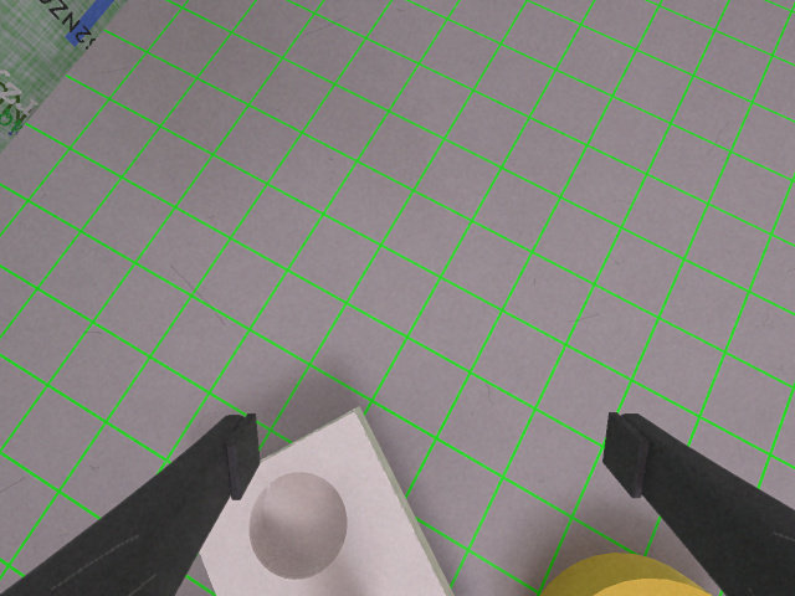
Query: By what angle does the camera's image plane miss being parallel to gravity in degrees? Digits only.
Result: 79
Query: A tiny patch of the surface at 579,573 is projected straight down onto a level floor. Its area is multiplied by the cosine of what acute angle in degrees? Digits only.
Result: 90
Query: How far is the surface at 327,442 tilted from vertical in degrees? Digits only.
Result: 90
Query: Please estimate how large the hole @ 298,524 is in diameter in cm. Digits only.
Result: 4
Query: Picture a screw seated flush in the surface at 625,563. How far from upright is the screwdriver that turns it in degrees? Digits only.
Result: 90
